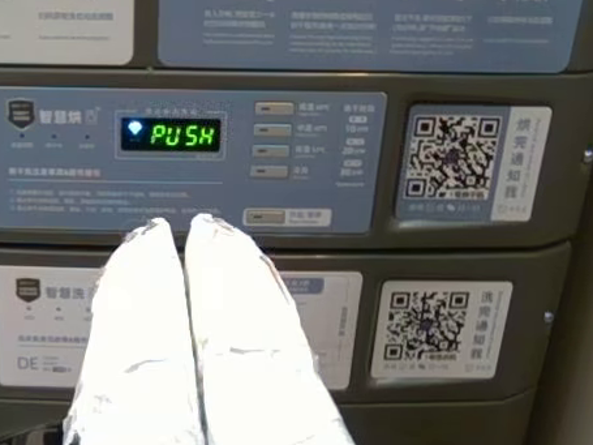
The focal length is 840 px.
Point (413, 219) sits 66 centimetres from the camera.
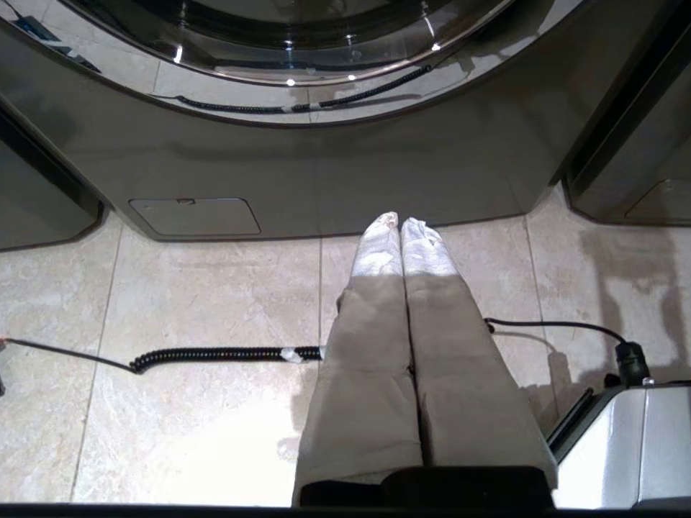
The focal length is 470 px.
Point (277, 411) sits 67 centimetres from the camera.
